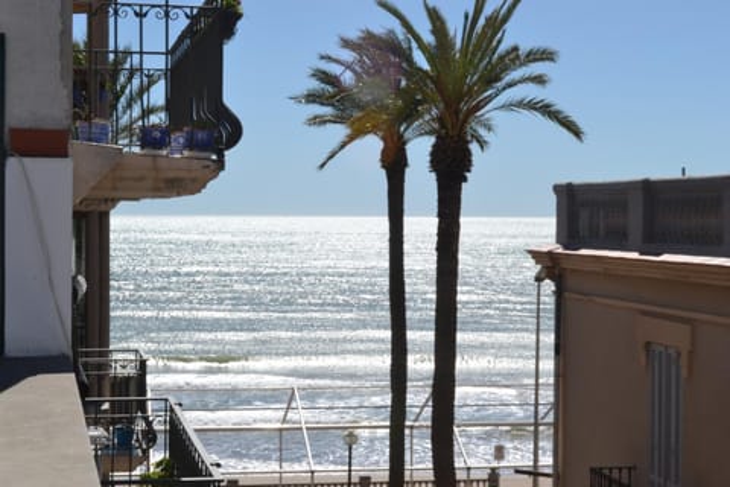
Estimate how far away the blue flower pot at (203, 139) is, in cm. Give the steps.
Opposite edges: (191, 140), (216, 140)
True span ≈ 23.6 cm
Span in pixels = 216 − 191 = 25 px
Focal length ≈ 1280 px
Depth = focal length × true span ÷ span in pixels = 1280 × 23.6 ÷ 25 = 1208.3 cm
